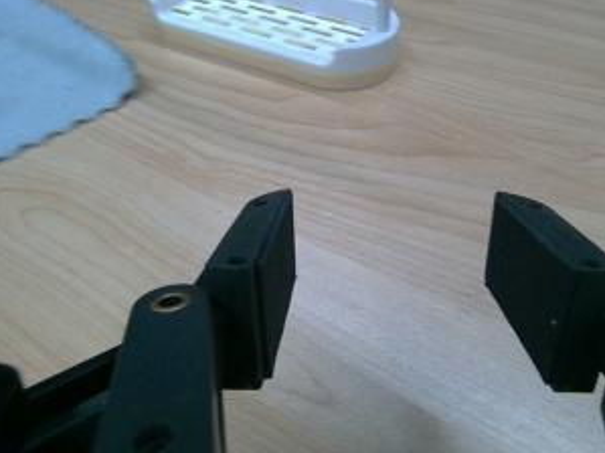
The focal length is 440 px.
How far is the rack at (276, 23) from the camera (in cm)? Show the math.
Actual span ≈ 14.5 cm
Edges: (164, 29), (399, 29)
Span in the image = 399 - 164 = 235 px
Depth = focal length · actual span / span in the image = 440 · 14.5 / 235 = 27.1 cm
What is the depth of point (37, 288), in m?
0.159
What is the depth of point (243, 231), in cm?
8.5
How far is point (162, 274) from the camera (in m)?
0.163
